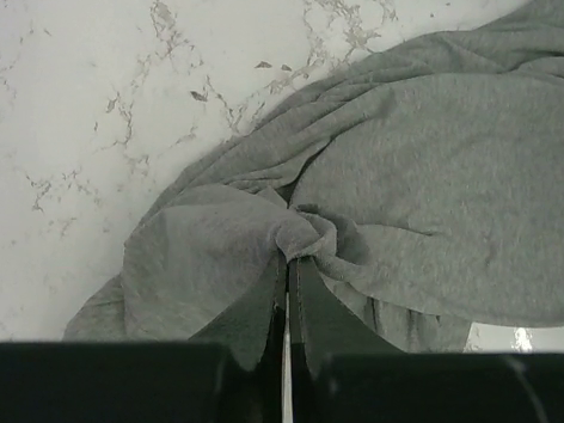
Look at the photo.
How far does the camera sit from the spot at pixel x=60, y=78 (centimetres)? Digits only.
38.2
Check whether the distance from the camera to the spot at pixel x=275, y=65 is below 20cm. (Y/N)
N.
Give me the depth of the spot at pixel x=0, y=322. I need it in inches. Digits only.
13.5
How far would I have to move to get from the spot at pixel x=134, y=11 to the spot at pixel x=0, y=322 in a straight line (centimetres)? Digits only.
27.1
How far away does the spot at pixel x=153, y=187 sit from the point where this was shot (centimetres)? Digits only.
37.5
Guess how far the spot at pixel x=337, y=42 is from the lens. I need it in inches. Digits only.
16.6
